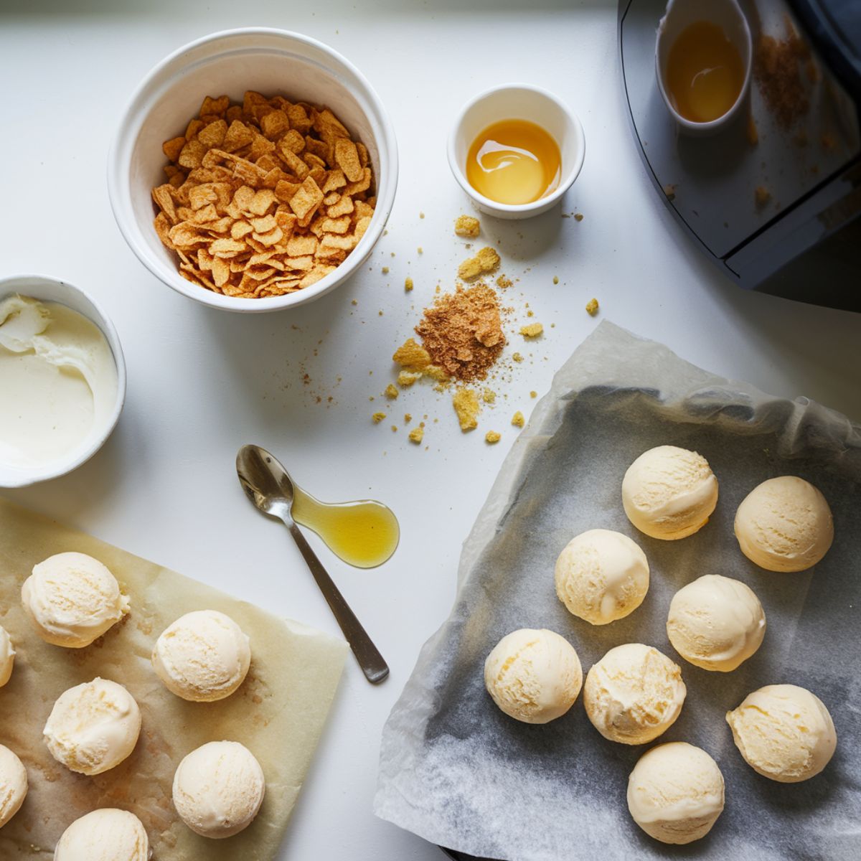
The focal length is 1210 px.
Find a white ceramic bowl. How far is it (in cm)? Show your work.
Location: (232, 79)
Endpoints: (107, 190), (369, 87)
Span in pixels = √((369 − 107)² + (190 − 87)²) = 282 px
Actual span ≈ 14.5 cm
Depth = focal length × actual span / span in pixels = 1210 × 14.5 / 282 = 62.2 cm
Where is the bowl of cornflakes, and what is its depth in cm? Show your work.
Location: (252, 171)
Endpoints: (118, 224), (387, 113)
Span in pixels = √((387 − 118)² + (224 − 113)²) = 291 px
Actual span ≈ 15.4 cm
Depth = focal length × actual span / span in pixels = 1210 × 15.4 / 291 = 64.0 cm
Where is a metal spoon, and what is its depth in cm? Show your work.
Location: (280, 505)
Endpoints: (245, 445), (382, 679)
Span in pixels = √((382 − 245)² + (679 − 445)²) = 271 px
Actual span ≈ 15.1 cm
Depth = focal length × actual span / span in pixels = 1210 × 15.1 / 271 = 67.4 cm
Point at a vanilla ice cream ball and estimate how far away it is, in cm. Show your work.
Location: (783, 732)
Endpoints: (733, 709), (831, 757)
Span in pixels = √((831 − 733)² + (757 − 709)²) = 109 px
Actual span ≈ 5.5 cm
Depth = focal length × actual span / span in pixels = 1210 × 5.5 / 109 = 61.1 cm
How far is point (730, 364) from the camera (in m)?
0.673
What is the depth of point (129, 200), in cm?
61.8
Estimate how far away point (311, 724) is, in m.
0.655
